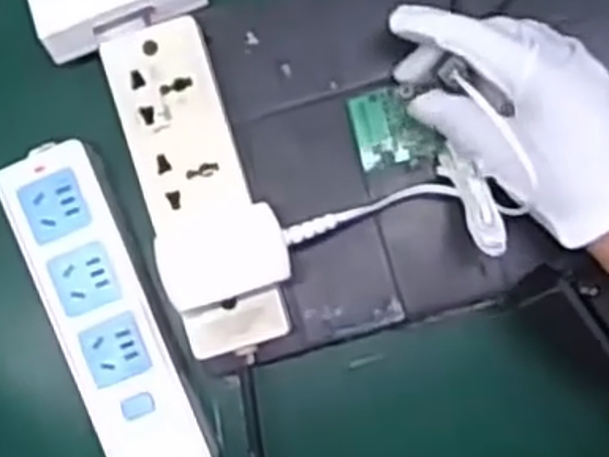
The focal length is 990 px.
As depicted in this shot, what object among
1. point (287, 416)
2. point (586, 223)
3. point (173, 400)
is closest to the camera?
point (586, 223)

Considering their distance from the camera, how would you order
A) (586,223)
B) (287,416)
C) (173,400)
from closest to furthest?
(586,223), (173,400), (287,416)

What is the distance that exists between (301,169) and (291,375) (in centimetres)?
12.1

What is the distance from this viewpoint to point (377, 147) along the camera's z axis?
0.532 m

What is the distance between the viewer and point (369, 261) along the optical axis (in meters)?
0.530

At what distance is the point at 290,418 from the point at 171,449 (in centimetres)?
8.6

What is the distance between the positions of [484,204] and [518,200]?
0.016m

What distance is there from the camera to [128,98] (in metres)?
0.507

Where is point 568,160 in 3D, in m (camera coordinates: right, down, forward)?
(0.121, -0.030, 0.470)

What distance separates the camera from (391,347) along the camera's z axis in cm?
56.5

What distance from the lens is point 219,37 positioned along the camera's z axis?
0.535 m

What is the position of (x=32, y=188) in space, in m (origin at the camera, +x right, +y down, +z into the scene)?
(-0.145, -0.021, 0.526)

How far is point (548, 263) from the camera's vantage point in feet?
1.669

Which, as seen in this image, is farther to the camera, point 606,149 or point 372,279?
point 372,279

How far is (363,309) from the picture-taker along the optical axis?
1.728 ft

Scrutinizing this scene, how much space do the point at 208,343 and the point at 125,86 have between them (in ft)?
0.451

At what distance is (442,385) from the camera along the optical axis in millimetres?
562

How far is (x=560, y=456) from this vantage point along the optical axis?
0.545 meters

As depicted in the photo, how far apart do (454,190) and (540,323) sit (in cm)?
8.0

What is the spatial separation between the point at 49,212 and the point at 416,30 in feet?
0.692

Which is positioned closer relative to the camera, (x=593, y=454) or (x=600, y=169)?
(x=600, y=169)

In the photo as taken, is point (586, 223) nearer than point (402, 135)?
Yes

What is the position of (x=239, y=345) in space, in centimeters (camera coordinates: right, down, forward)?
(-3.3, 5.9, 49.6)
